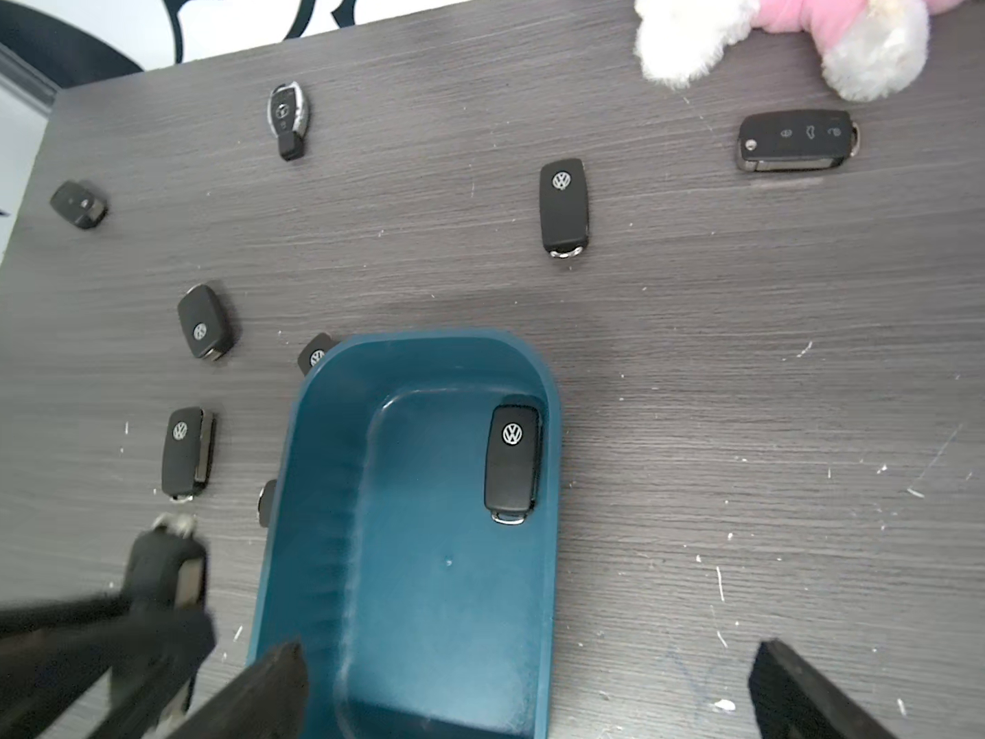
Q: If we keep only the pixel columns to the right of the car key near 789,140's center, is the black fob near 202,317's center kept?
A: No.
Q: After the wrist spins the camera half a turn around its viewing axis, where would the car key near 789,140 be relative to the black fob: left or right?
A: Left.
